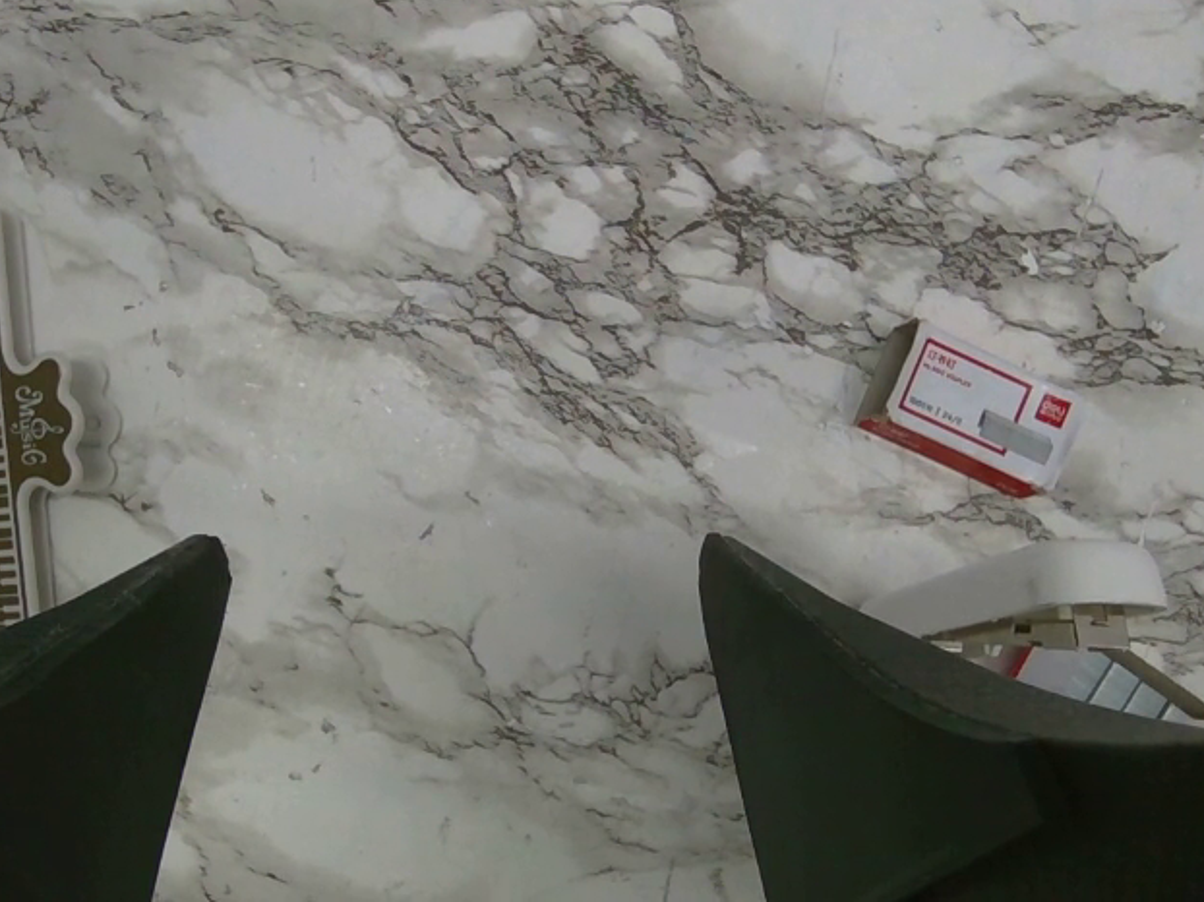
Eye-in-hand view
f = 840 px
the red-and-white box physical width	1.6 in
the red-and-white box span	2.8 in
